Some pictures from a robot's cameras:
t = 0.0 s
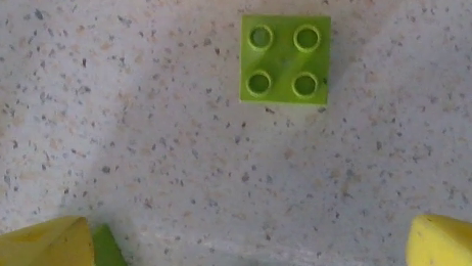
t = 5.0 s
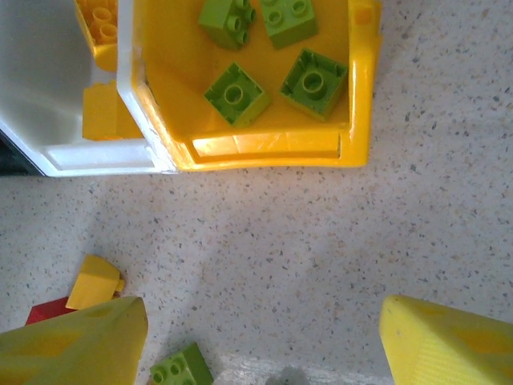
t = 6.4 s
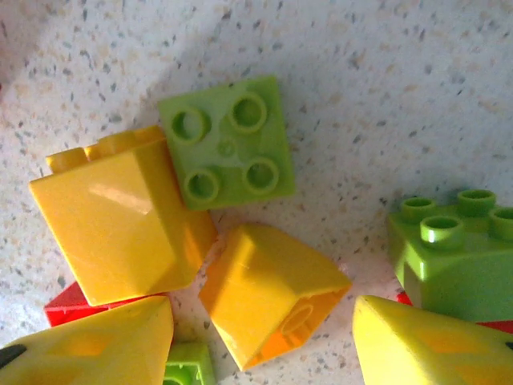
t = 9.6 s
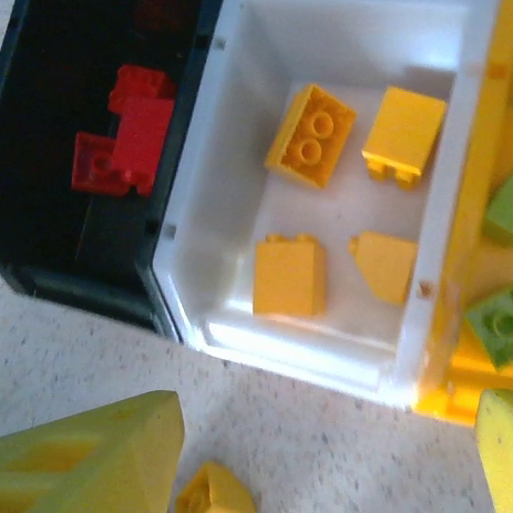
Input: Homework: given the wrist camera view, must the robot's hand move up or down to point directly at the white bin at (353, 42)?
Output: In the picture, up.
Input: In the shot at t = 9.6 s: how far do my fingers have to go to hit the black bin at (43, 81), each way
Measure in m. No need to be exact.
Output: 0.16 metres left, 0.05 metres up and 0.19 metres forward in the hand's frame.
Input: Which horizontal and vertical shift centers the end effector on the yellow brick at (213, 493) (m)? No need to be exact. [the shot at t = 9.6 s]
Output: I'd say 0.06 metres left and 0.14 metres down.
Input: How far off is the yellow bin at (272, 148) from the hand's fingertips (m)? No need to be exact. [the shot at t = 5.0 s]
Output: About 0.11 metres straight-line.
